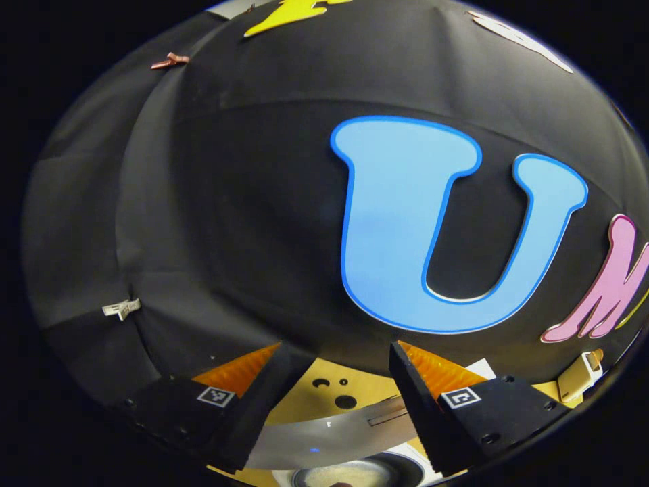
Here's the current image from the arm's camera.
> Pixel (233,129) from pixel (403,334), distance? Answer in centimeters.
47.8
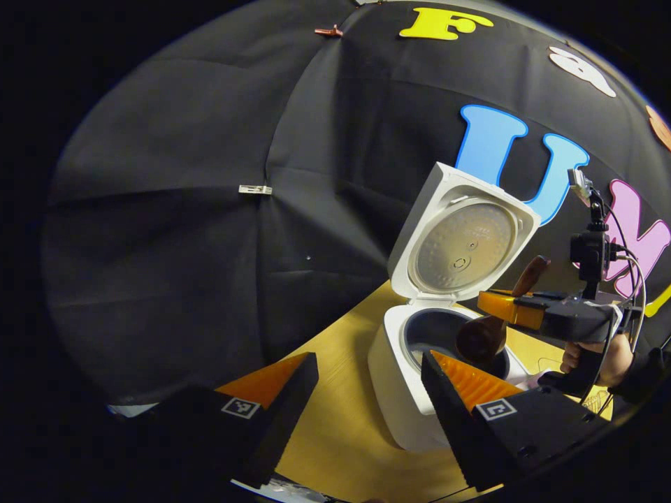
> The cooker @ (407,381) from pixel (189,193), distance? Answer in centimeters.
58.0
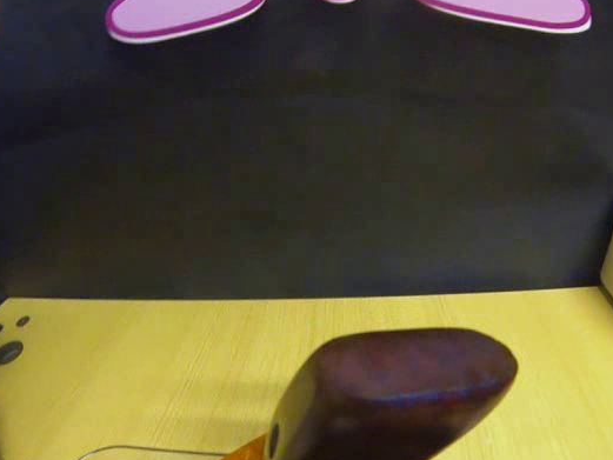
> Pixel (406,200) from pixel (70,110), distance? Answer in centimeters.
31.2
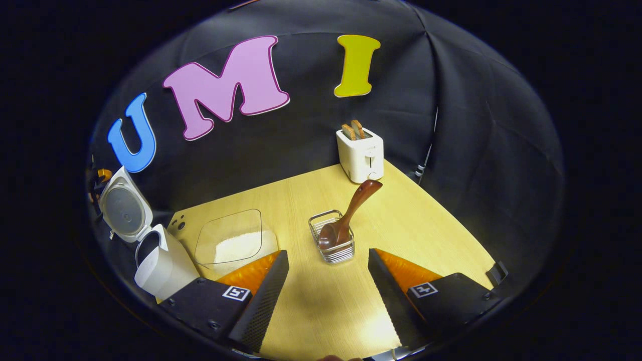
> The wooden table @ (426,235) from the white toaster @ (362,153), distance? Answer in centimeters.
33.1
